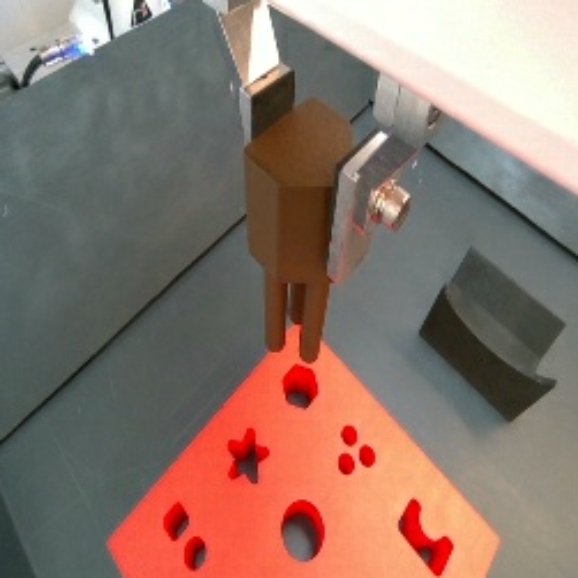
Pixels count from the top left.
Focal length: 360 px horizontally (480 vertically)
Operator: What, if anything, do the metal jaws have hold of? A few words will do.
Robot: A brown hexagonal block with prongs
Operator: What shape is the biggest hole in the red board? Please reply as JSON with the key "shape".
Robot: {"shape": "oval"}
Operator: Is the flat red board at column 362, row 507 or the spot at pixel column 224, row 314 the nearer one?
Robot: flat red board at column 362, row 507
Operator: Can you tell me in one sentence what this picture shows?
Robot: A gripper holds a brown pronged block above a red board with variously shaped holes, while a dark block with a curved side lies nearby on a grey surface.
